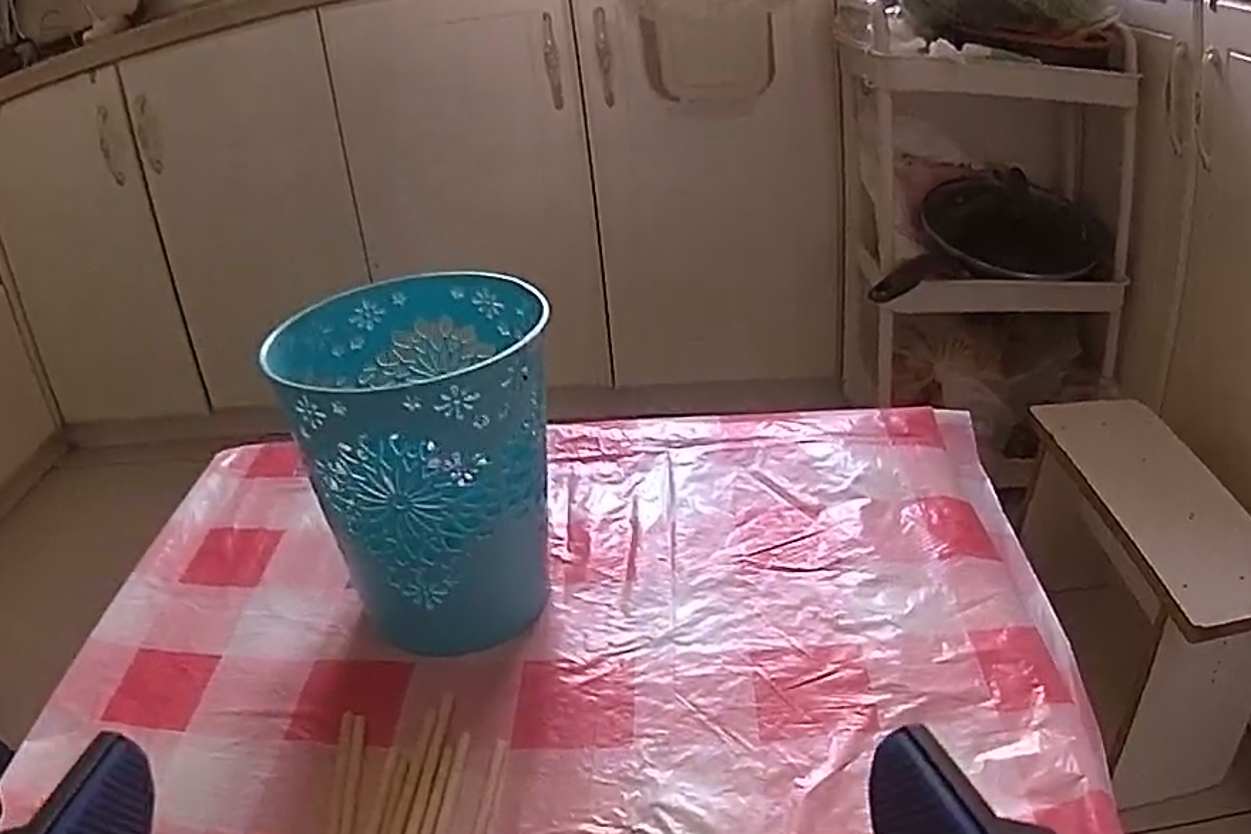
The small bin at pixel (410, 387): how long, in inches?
7.5 in
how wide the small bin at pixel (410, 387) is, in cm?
10.8 cm
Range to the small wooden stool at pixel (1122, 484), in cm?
70.8 cm
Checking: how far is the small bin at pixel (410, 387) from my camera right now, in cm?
33.8 cm
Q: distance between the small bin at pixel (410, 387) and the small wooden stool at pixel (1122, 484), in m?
0.740 m
